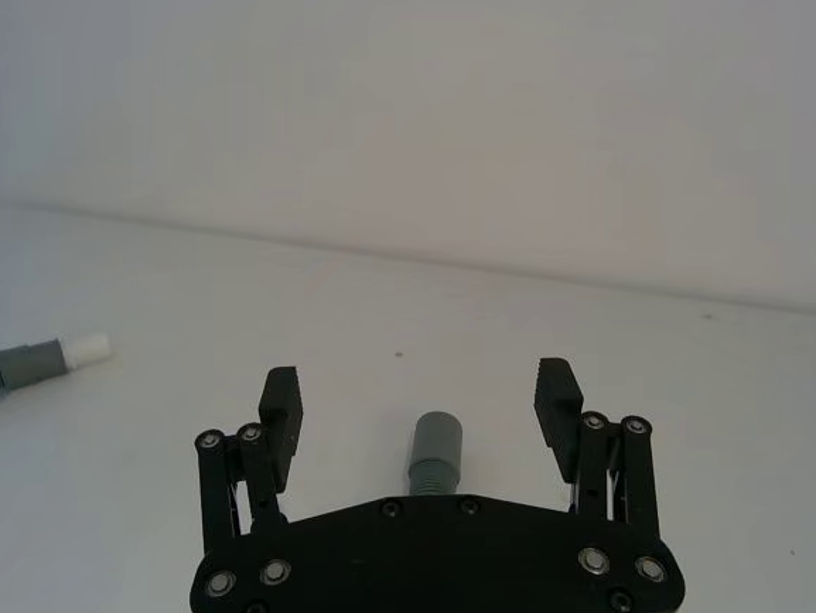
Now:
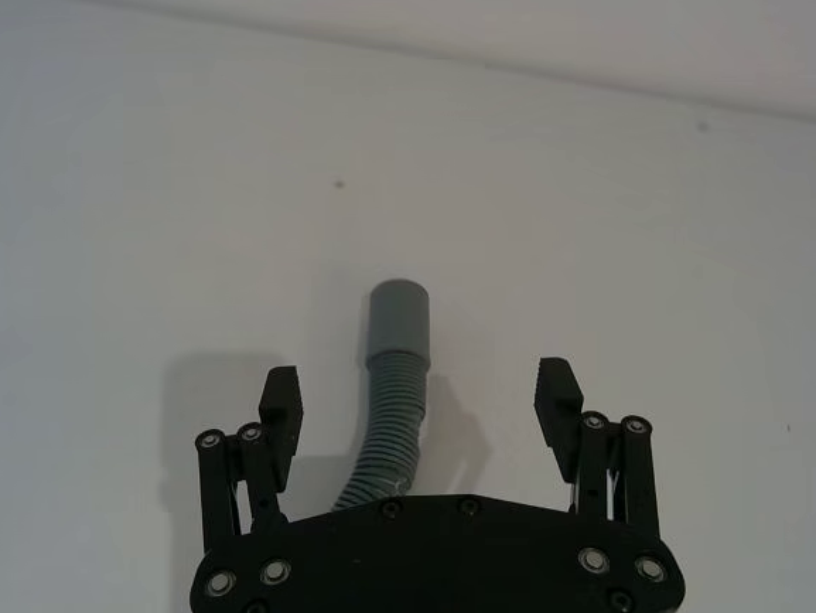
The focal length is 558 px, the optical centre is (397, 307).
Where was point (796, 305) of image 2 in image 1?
[793, 453]
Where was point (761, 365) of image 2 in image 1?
[760, 501]
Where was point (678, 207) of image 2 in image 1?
[677, 375]
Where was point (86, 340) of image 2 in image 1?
[190, 457]
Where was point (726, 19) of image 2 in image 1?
[702, 236]
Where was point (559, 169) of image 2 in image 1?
[573, 346]
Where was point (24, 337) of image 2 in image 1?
[146, 453]
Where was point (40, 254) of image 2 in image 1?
[164, 398]
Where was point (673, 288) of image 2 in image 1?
[673, 435]
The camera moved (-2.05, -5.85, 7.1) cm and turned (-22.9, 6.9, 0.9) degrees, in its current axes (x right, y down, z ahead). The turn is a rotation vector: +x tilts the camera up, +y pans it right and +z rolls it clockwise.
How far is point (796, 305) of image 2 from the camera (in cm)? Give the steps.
Same point in image 1: (793, 453)
Lens distortion: small
Corrected for the turn = (793, 453) rotated by (22.9, -6.9, -0.9) degrees = (693, 219)
Shift in x = 693 − 796 = -103 px
Pixels from centre = 693 − 397 = 296 px
Depth = (focal length × move right − pixels from centre × move ahead) / shift = (558 × (-2.05) − 296 × 7.1) / (-103) = (-1143.9 − 2101.6) / (-103) = -3245.5 / (-103) = 31.5 cm
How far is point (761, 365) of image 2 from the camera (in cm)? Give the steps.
Same point in image 1: (760, 501)
Lens distortion: small
Corrected for the turn = (760, 501) rotated by (22.9, -6.9, -0.9) degrees = (657, 261)
Shift in x = 657 − 761 = -104 px
Pixels from centre = 657 − 397 = 260 px
Depth = (focal length × move right − pixels from centre × move ahead) / shift = (558 × (-2.05) − 260 × 7.1) / (-104) = (-1143.9 − 1846) / (-104) = -2989.9 / (-104) = 28.7 cm
